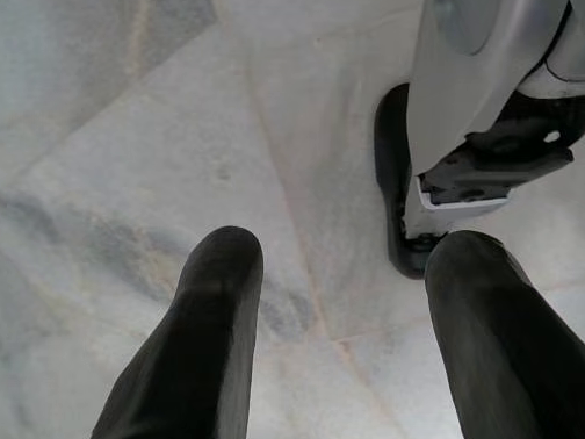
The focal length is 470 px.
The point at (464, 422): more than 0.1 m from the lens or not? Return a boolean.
False
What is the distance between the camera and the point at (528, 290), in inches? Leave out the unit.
3.0
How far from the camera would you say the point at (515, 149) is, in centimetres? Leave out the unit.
22.0
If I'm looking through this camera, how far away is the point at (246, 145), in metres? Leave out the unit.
0.531
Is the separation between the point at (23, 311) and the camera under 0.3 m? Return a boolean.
False
